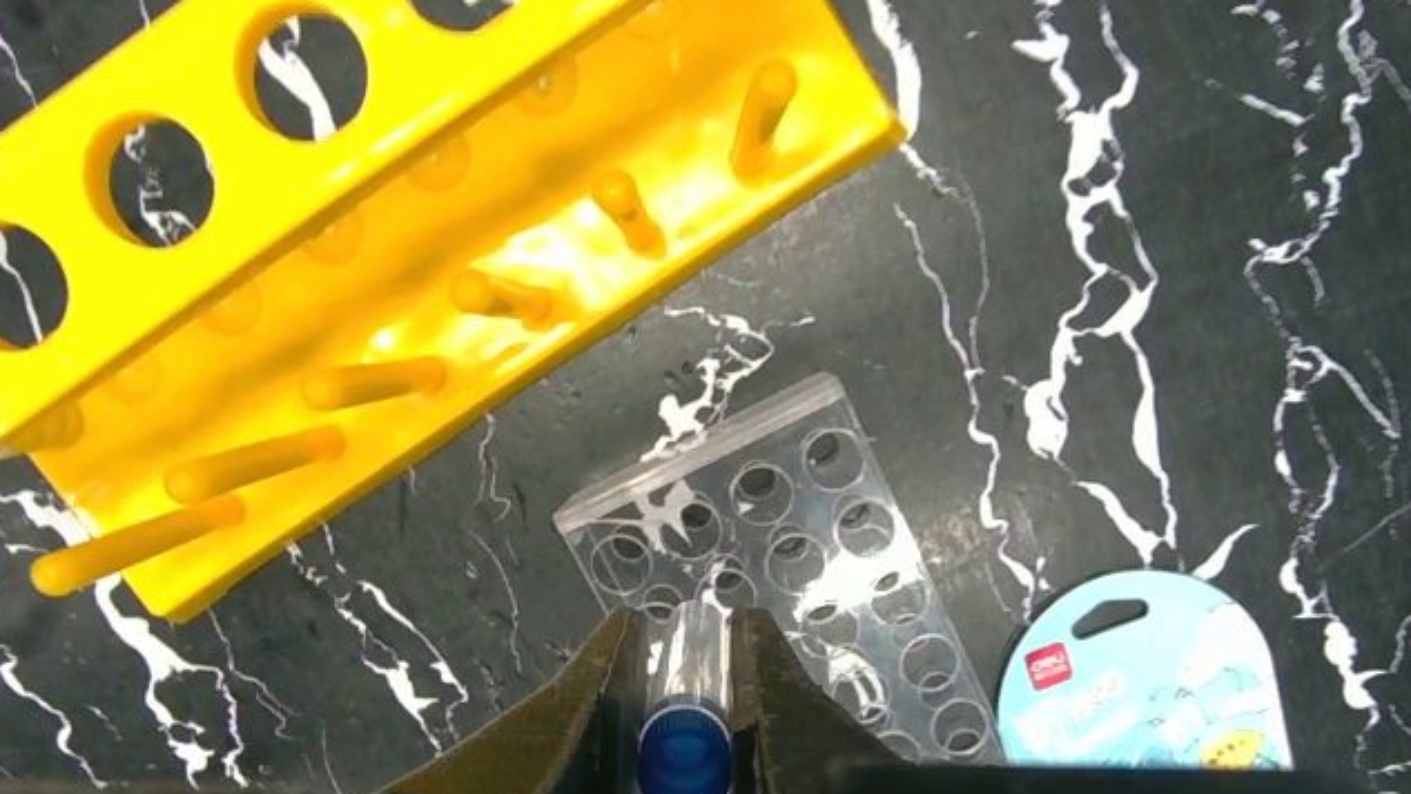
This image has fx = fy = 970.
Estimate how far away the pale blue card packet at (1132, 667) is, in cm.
28.2
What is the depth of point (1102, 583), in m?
0.270
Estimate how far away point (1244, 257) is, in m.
0.256
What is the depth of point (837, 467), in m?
0.264
